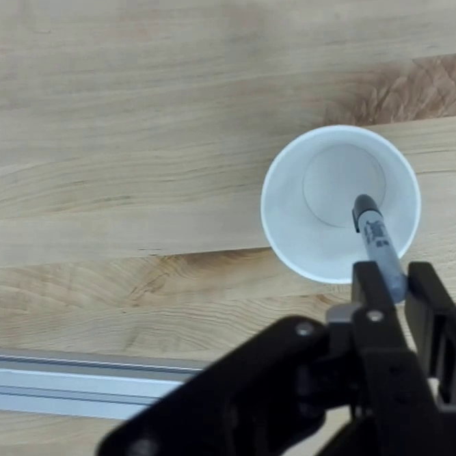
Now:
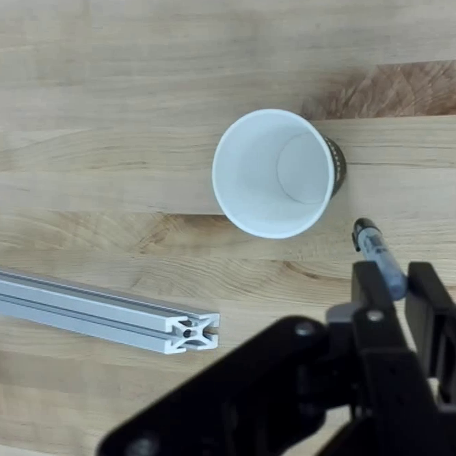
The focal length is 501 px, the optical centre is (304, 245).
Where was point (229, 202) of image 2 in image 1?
[282, 245]
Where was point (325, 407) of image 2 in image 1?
on the gripper
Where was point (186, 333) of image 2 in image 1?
hidden
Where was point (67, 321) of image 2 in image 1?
[50, 403]
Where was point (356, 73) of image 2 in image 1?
[388, 70]
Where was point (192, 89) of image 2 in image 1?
[182, 102]
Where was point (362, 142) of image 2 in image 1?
[401, 150]
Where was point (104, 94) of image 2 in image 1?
[63, 116]
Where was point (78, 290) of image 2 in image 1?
[57, 361]
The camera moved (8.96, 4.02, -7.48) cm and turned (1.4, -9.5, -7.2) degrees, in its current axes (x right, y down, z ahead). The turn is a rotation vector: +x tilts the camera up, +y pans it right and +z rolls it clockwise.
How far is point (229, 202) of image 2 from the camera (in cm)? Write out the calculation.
In image 1: (282, 245)
Lens distortion: small
With the camera's turn undone = (282, 245) rotated by (-1.4, 9.5, 7.2) degrees = (365, 260)
Disparity in x = 365 − 229 = 136 px
Pixels from centre = 365 − 304 = 61 px
Depth = (focal length × move right − pixels from centre × move ahead) / disparity = (501 × 8.96 − 61 × (-7.48)) / 136 = (4488.96 − (-456.28)) / 136 = 4945.24 / 136 = 36.4 cm
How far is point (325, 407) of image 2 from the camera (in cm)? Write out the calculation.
In image 1: it moves with the camera, so can't triangulate
Estimated depth ≈ 12.4 cm
